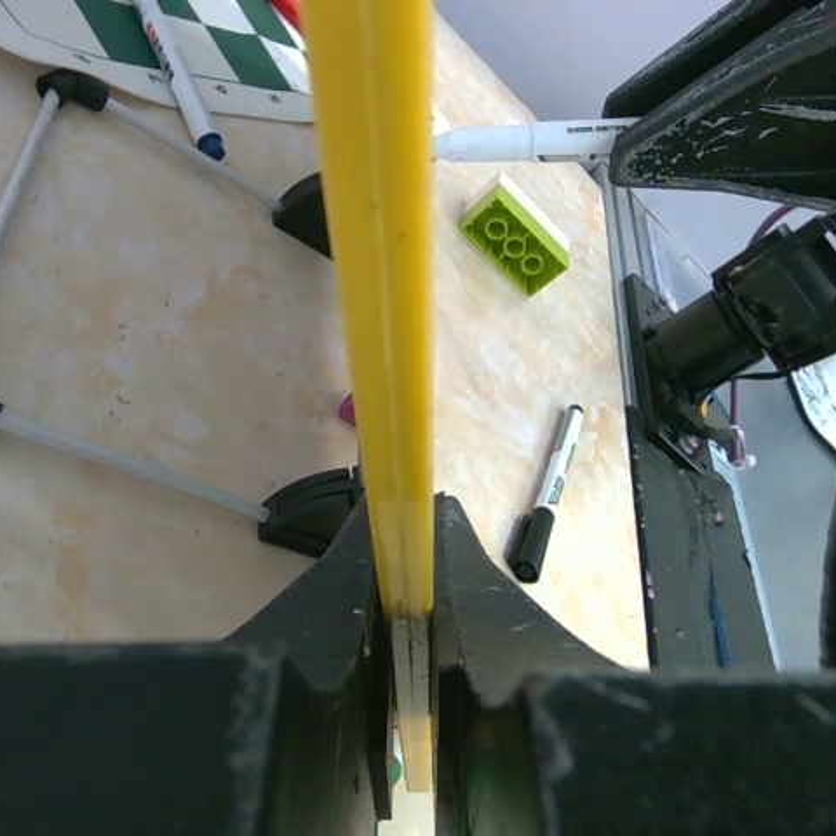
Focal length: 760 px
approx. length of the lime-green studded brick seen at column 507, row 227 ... 3 inches
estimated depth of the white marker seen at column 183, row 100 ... 12 inches
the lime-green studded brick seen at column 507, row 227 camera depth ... 18 inches
